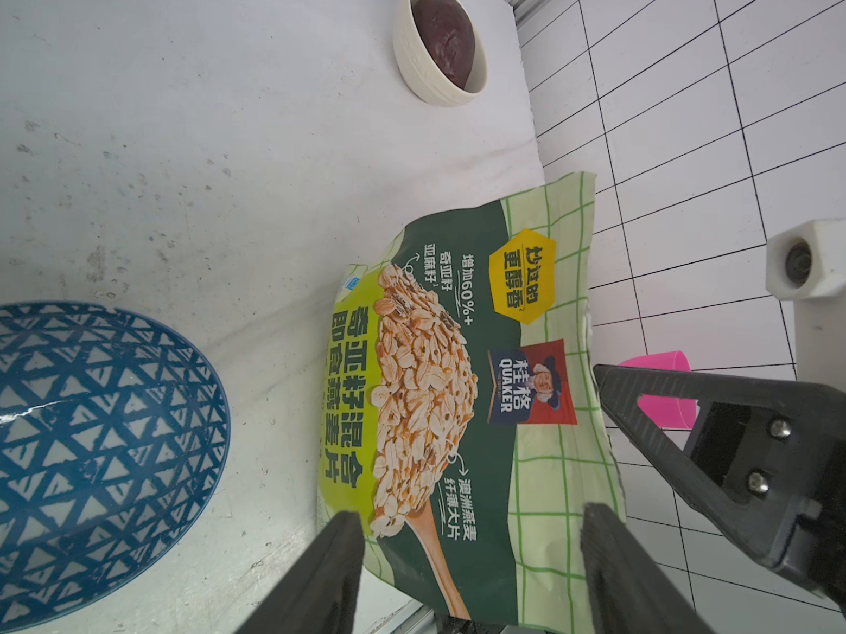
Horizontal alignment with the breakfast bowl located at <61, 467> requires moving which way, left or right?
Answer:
left
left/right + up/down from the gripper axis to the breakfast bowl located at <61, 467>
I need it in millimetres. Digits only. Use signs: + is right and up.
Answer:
-190, -52
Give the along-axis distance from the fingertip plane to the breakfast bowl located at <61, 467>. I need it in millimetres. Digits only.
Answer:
64
